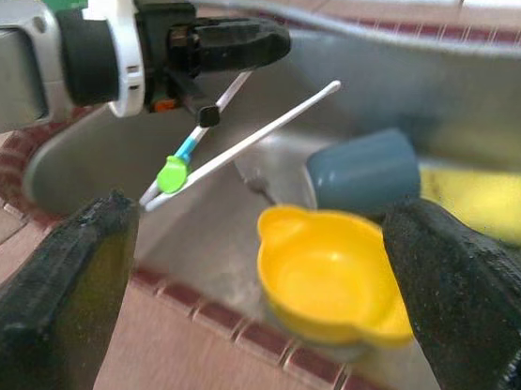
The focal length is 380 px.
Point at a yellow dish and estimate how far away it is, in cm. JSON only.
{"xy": [326, 275], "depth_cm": 30.0}
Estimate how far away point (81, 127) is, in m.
0.301
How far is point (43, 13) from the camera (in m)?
0.164
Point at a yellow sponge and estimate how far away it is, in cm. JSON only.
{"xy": [490, 202], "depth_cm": 34.3}
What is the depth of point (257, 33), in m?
0.222
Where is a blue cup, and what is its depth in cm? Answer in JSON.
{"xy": [361, 174], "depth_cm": 34.2}
